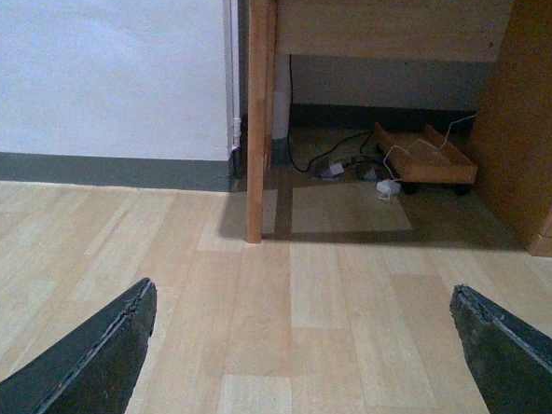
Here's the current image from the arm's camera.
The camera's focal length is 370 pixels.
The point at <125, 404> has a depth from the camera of eighty-four millimetres.
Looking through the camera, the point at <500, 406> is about eighty-two millimetres away.
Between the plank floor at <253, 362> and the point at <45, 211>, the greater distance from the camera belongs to the point at <45, 211>.
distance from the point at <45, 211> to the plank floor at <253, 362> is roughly eight hundred twelve millimetres
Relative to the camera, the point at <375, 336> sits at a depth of seven hundred thirty-seven millimetres.
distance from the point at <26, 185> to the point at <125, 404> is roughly one thousand three hundred seventy-six millimetres
